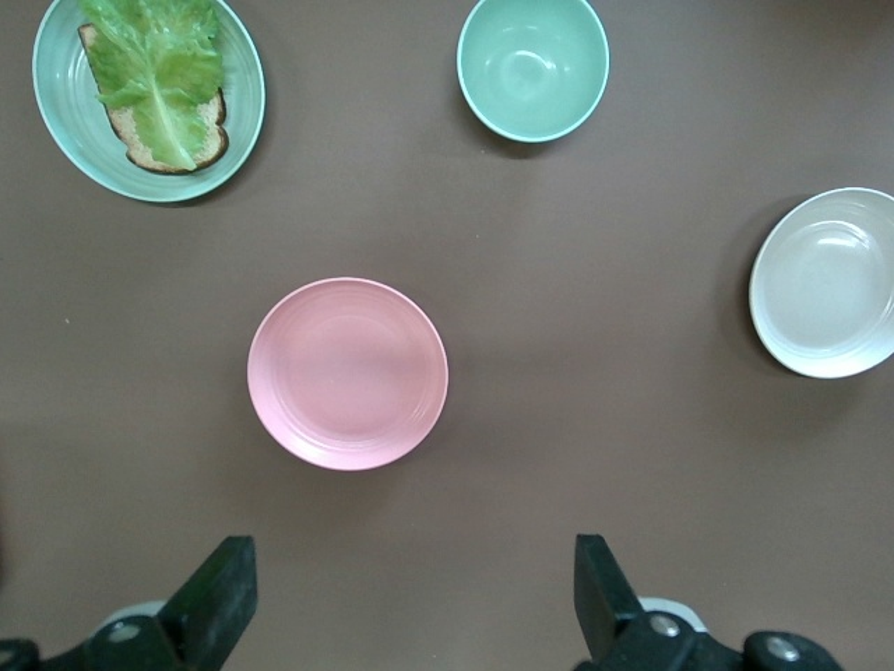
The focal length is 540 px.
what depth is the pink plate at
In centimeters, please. 56.2
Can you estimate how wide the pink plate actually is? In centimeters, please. 19.8
